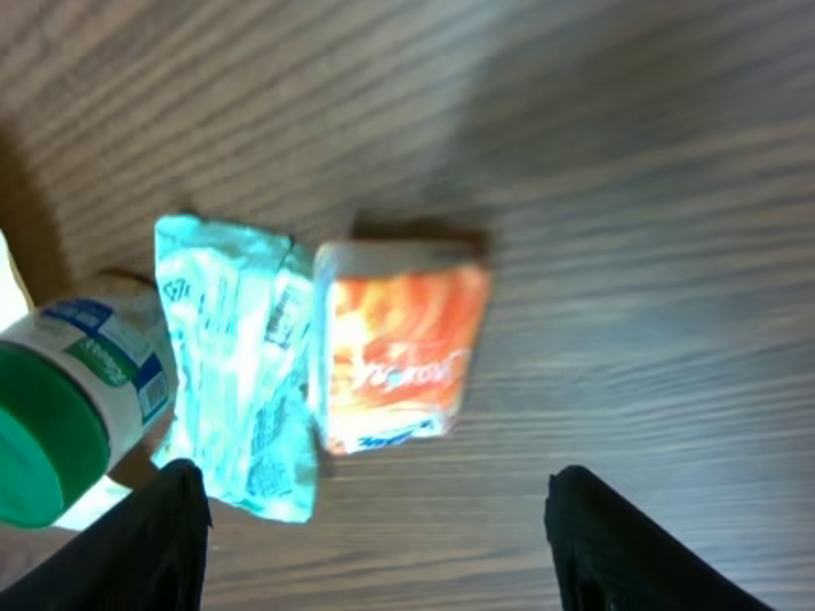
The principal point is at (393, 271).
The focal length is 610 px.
Please provide the x, y, z coordinates, in cm, of the green-lidded jar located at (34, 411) in a frame centered at the closed fingertips of the gripper and aligned with the camera (x right, y down, z forward). -> (-11.8, 1.1, 10.3)
